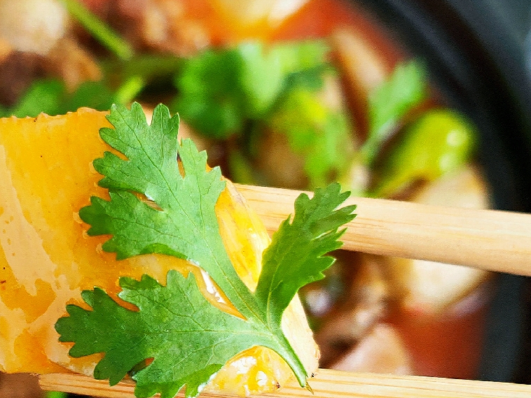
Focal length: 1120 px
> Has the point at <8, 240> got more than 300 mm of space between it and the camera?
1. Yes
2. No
2
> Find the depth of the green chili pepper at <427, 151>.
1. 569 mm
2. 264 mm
2
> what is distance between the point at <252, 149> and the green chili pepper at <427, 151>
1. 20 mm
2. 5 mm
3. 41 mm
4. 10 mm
3
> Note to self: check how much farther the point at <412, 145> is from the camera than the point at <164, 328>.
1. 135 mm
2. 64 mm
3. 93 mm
3
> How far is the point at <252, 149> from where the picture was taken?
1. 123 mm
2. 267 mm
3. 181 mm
2
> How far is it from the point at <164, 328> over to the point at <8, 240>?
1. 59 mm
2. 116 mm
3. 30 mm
3
